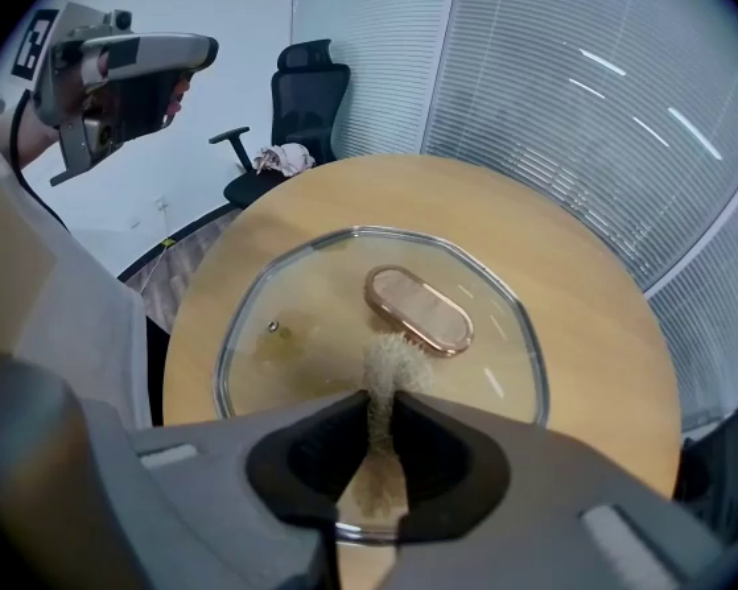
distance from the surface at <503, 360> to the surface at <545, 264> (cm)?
Around 22.3 cm.
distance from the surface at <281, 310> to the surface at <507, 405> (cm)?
Around 22.4 cm.
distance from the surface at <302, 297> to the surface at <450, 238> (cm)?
Around 21.7 cm.
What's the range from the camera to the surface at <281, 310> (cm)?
Around 18.3 cm.
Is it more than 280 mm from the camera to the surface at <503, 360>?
No.
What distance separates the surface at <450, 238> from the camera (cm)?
Around 27.0 cm.
